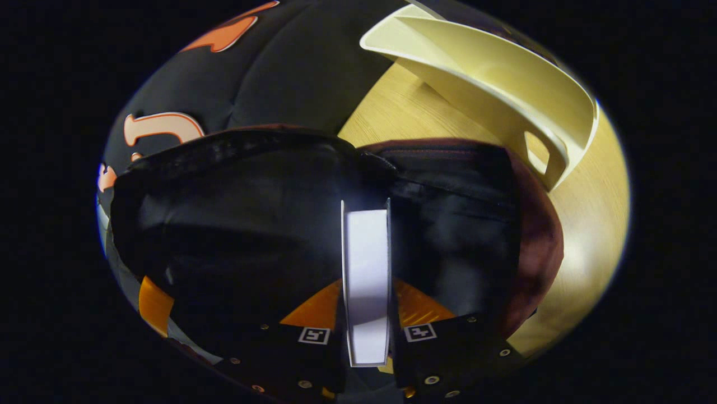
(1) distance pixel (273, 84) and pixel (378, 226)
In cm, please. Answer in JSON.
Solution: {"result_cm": 38.2}
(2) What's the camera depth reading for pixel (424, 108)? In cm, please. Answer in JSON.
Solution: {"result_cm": 27.8}
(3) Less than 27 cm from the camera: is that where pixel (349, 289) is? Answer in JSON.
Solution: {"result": true}
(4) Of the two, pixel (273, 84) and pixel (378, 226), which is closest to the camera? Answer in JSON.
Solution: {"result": "pixel (378, 226)"}
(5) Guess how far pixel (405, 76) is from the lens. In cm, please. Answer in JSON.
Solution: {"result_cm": 30.6}
